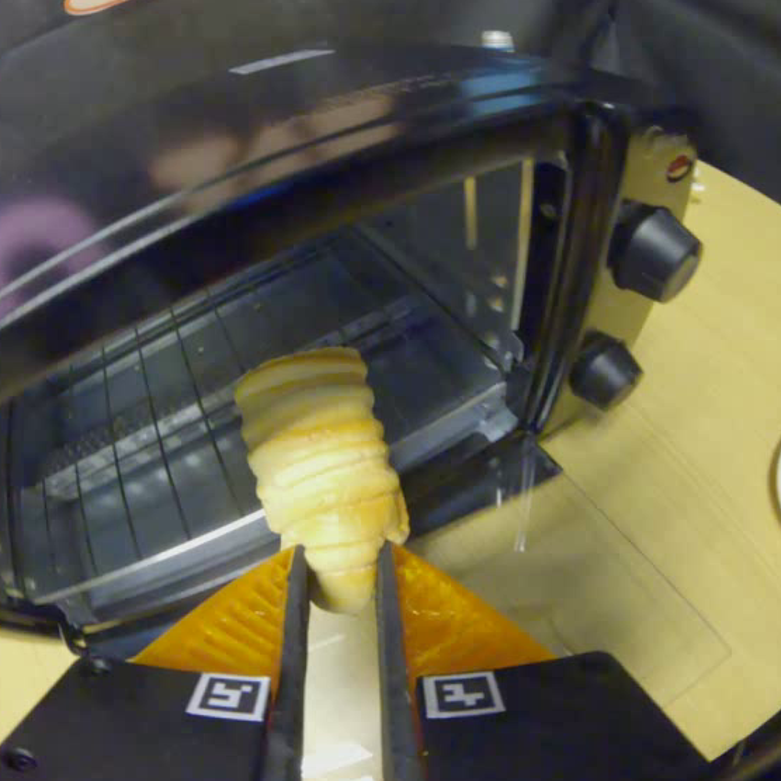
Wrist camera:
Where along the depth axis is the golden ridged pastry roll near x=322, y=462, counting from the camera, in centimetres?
14.6 cm
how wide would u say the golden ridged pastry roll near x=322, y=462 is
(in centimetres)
4.6 cm
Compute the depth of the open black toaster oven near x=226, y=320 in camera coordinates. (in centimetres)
29.1 cm
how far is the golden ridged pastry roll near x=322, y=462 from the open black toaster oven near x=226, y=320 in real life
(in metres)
0.178 m
